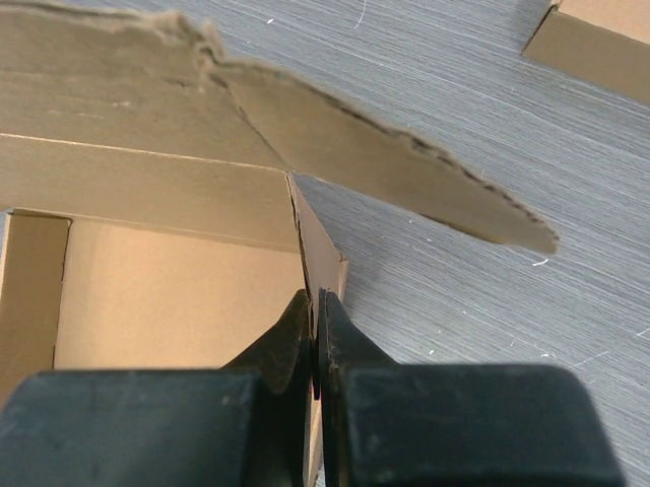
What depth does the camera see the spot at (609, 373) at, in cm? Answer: Around 30.2 cm.
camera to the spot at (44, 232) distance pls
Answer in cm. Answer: 33.5 cm, roughly.
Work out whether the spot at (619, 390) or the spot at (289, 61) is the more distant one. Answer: My answer is the spot at (289, 61).
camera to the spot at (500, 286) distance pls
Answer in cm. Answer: Depth: 31.8 cm.
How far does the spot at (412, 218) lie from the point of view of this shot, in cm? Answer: Looks like 33.3 cm.
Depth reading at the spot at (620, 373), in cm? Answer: 30.1 cm from the camera.
